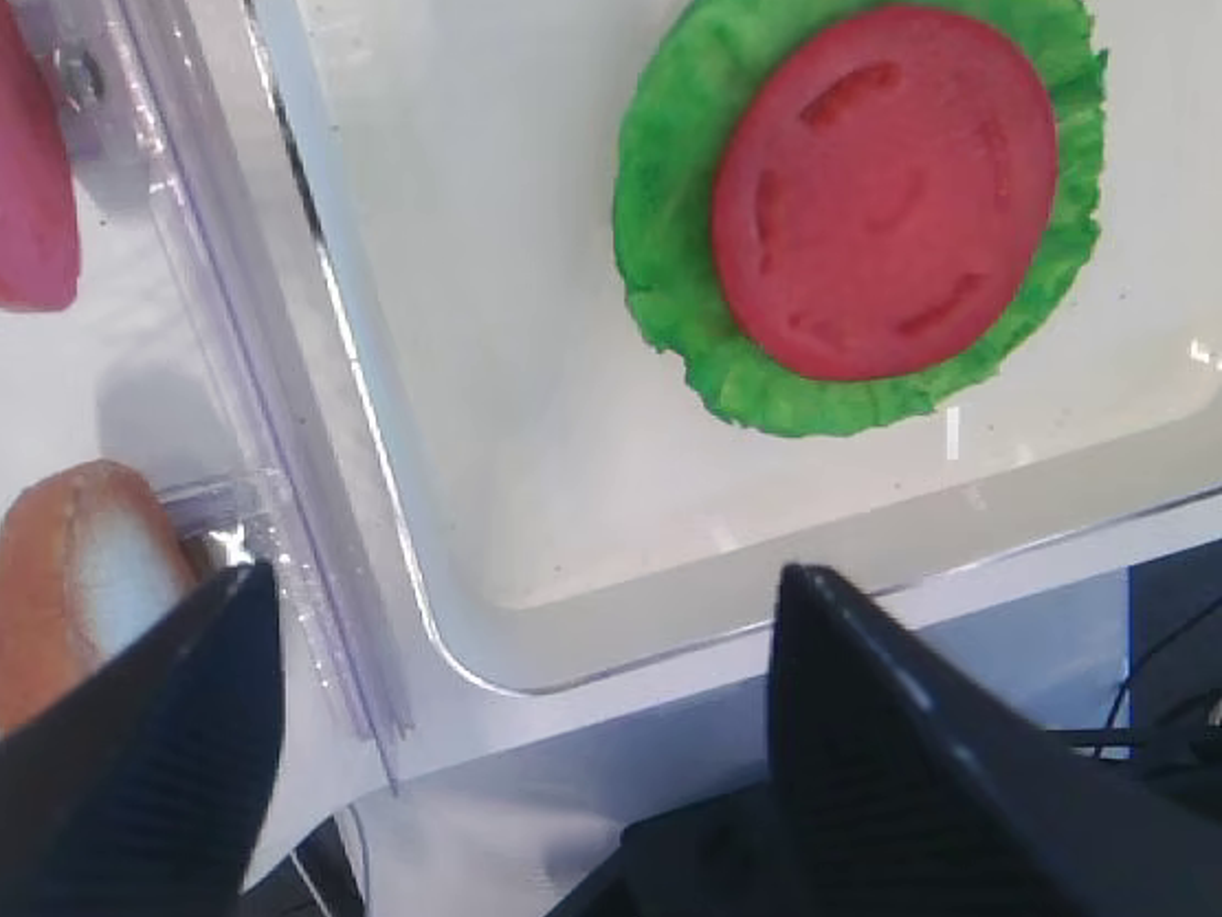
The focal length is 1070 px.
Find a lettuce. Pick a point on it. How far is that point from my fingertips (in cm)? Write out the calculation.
Where the fingertips would meet: at (530, 606), depth ~ 12.1 cm
Lettuce: at (675, 166), depth ~ 23.9 cm
Ahead = object depth - fingertip depth = 23.9 - 12.1 = 11.8 cm
Right of the fingertips ~ 3.3 cm
Down from the fingertips ~ -7.1 cm
Total distance = sqrt(ahead**2 + right**2 + down**2) = sqrt(11.8**2 + 3.3**2 + (-7.1)**2) = 14.2 cm
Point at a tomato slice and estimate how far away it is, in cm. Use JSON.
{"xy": [884, 185], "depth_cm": 24.0}
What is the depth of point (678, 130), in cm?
23.6
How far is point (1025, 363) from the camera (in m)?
0.298
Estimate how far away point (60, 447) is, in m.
0.258
